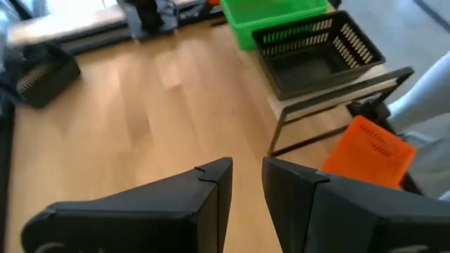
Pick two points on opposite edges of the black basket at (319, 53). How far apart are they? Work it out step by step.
Actual size ≈ 15.9 cm
Opposite edges: (264, 67), (368, 38)
Size in pixels = √((368 - 264)² + (67 - 38)²) = 108 px
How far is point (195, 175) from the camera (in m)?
0.071
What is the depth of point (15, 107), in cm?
54.1
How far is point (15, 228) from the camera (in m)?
0.419
